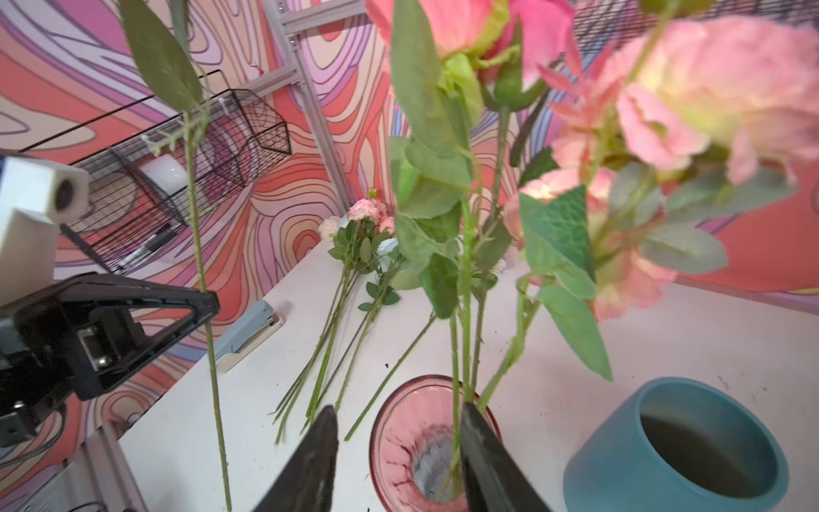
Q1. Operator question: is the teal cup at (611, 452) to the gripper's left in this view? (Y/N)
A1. N

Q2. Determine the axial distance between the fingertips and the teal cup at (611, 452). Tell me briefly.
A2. Roughly 7.2 cm.

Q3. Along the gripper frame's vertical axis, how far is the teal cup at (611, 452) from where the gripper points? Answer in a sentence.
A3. Move 13.7 cm down.

